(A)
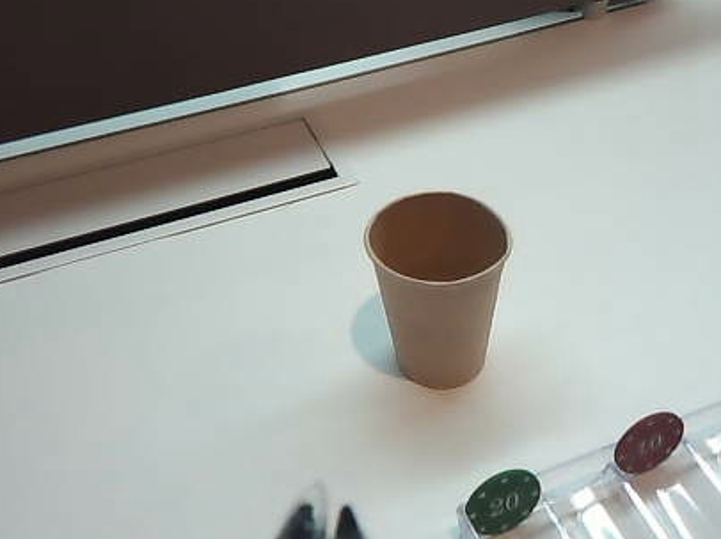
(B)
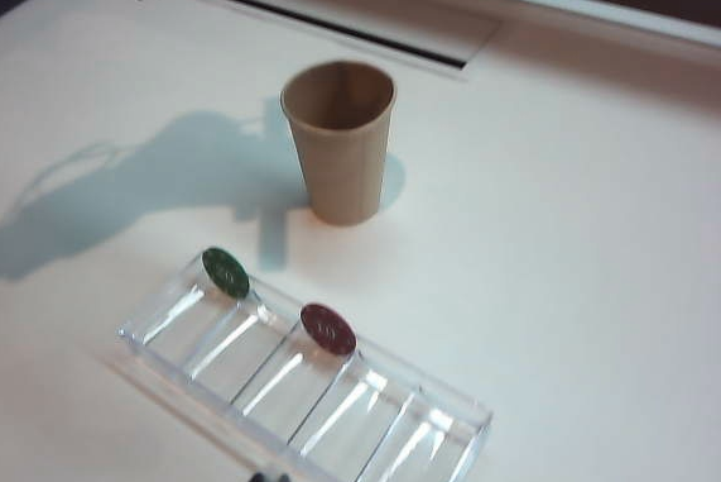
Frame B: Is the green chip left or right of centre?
left
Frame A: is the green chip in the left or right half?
right
